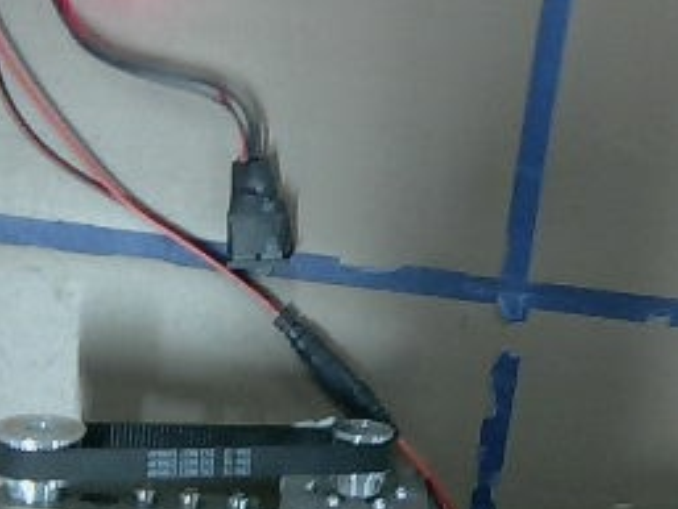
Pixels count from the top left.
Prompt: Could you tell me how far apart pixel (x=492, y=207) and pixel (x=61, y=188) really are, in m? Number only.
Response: 0.151

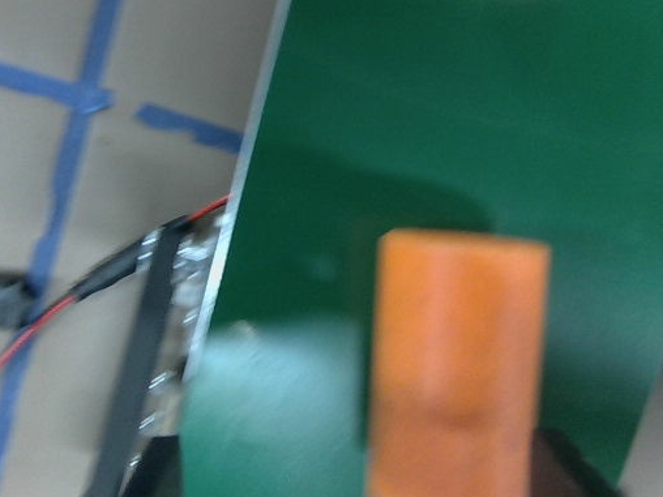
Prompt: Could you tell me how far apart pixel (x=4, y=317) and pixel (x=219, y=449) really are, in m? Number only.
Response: 0.113

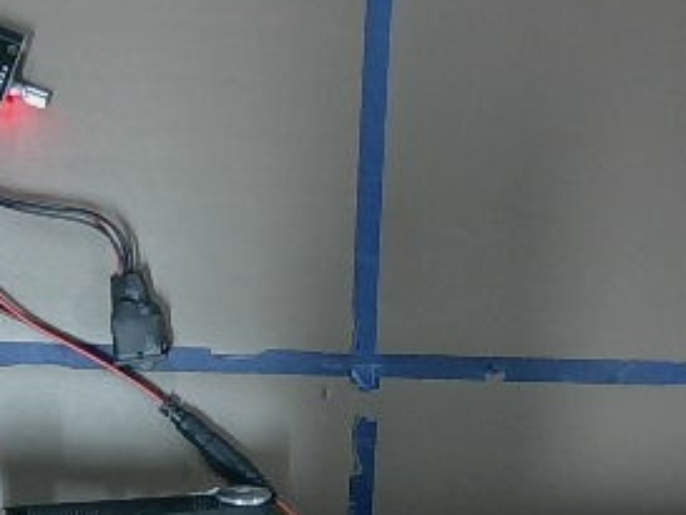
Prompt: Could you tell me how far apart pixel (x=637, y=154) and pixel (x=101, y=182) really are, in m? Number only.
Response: 0.214

